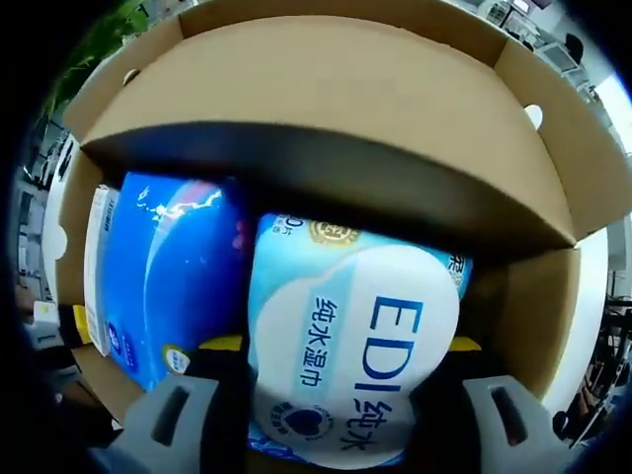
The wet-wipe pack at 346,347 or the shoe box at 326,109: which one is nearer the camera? Closer: the shoe box
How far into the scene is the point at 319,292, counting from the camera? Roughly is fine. Its depth is about 3 inches.
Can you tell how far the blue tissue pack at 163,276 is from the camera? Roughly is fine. Maybe 3 inches.
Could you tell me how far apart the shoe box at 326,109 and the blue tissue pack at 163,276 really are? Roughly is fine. approx 3 inches
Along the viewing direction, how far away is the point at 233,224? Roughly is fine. Depth: 3 inches.
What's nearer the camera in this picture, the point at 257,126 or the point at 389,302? I'd say the point at 257,126.
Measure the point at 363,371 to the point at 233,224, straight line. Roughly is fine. Close to 3 inches.
